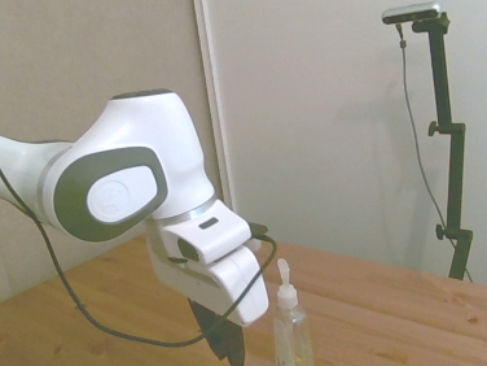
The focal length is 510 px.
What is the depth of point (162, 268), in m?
0.652
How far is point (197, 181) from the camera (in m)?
0.549
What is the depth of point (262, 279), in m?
0.535
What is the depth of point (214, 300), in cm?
56.3
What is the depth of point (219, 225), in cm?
53.6
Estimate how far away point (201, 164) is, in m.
0.555
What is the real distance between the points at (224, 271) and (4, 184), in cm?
24.7
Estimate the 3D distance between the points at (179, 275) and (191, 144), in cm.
17.4
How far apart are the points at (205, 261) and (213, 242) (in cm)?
2.1
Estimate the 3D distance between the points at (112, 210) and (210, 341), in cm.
25.7
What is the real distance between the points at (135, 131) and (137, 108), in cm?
2.4
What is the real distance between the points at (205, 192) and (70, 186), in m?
0.148
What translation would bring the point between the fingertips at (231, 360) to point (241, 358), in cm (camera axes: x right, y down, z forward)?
1.3, -1.0, -2.3
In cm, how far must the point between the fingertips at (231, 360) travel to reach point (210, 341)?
3.4
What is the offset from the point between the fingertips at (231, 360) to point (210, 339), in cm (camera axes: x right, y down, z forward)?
-2.6, -2.6, -0.1
